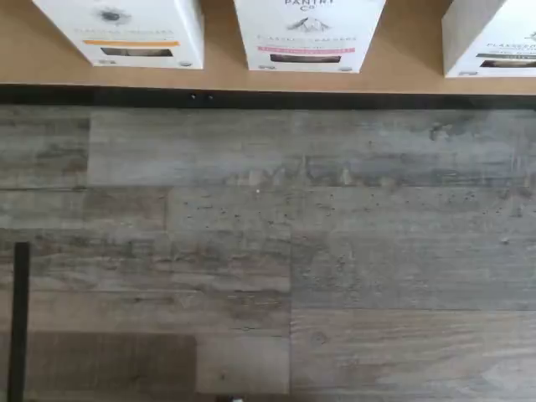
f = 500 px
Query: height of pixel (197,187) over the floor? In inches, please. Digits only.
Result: 0.0
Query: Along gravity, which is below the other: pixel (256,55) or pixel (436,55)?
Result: pixel (436,55)
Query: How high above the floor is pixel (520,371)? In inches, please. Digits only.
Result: 0.0
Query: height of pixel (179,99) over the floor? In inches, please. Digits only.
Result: 1.2
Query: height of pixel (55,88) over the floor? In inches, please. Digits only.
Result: 2.3
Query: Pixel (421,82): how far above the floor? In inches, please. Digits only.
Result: 2.8
